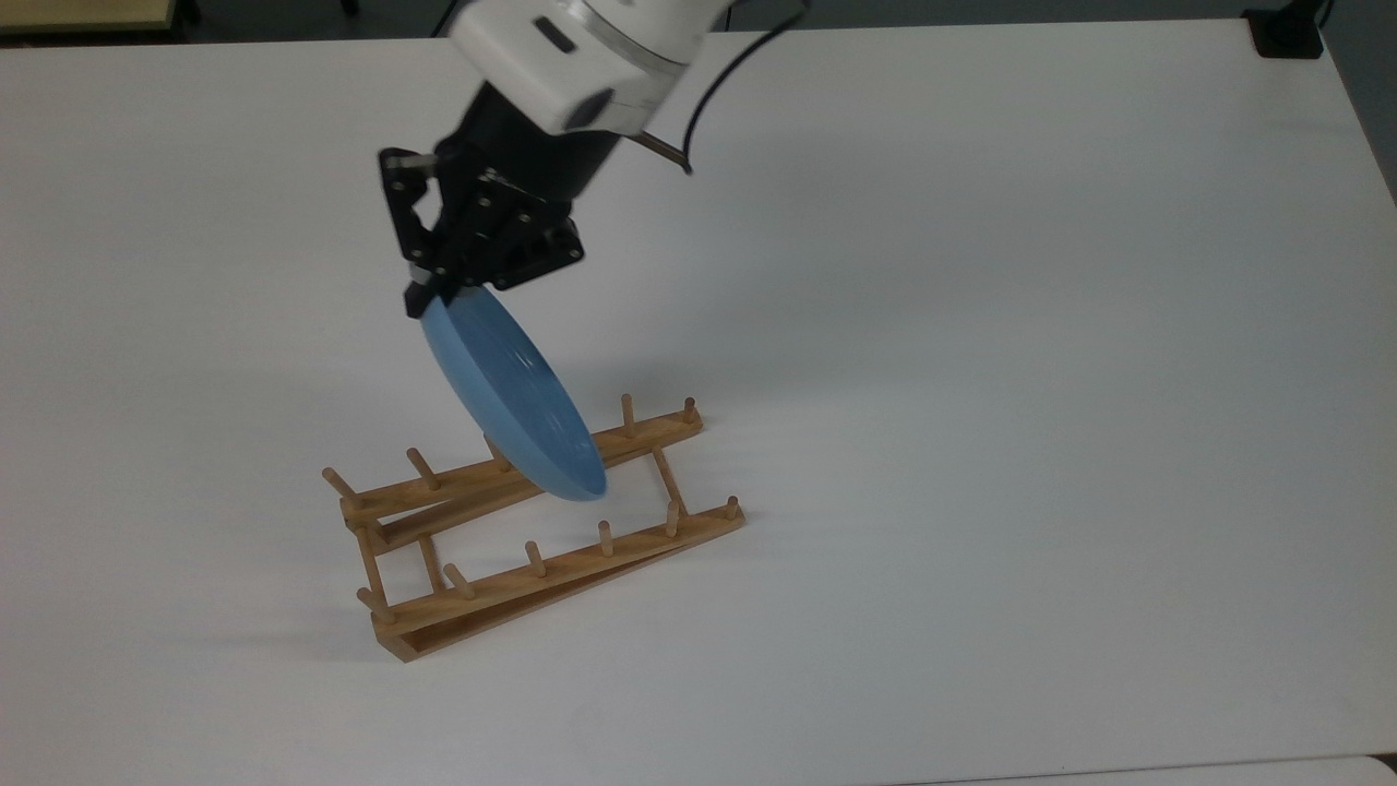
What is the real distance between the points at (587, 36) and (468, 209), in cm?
12.7
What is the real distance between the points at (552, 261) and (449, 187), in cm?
8.1
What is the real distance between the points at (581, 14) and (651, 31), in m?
0.033
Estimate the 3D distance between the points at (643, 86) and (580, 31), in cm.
4.1
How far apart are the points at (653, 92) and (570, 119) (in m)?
0.057
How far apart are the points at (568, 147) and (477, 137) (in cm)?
4.8
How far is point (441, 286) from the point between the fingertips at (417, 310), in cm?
2.7
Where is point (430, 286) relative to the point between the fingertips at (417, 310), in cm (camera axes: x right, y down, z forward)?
1.5, -1.2, -2.5
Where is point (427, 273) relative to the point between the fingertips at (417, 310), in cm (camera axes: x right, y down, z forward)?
1.4, -1.9, -2.8
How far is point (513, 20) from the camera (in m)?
0.427
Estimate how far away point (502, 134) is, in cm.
49.3
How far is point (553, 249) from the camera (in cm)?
57.5
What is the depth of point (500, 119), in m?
0.490
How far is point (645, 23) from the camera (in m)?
0.449
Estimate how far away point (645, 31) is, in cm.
45.1
